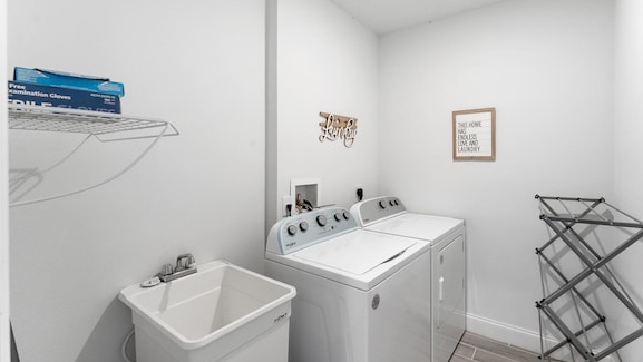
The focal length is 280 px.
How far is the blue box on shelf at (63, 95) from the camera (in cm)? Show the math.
Opposite edges: (8, 91), (121, 105)
Physical span ≈ 29.9 cm
Span in the image = √((121 − 8)² + (105 − 91)²) = 114 px
Distance from the camera = focal length × physical span / span in the image = 280 × 29.9 / 114 = 73.4 cm
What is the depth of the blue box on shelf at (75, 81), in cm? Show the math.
Opposite edges: (13, 72), (124, 88)
Physical span ≈ 30.7 cm
Span in the image = √((124 − 13)² + (88 − 72)²) = 112 px
Distance from the camera = focal length × physical span / span in the image = 280 × 30.7 / 112 = 76.8 cm
